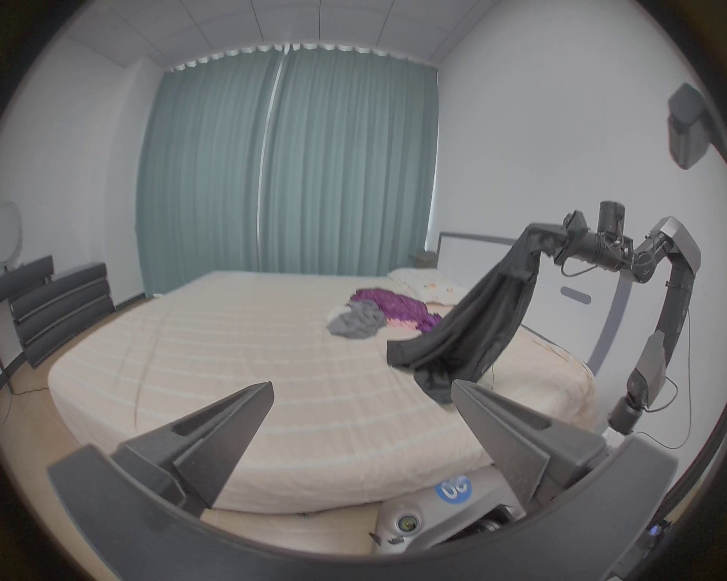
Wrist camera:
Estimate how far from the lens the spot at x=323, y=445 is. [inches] 12.2 in
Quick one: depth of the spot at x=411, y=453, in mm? 306 mm
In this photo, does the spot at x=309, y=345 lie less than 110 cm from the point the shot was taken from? yes
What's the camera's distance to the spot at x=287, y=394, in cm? 41.9 cm
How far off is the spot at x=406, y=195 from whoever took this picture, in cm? 183.9 cm
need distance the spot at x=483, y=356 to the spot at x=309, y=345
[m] 0.509 m
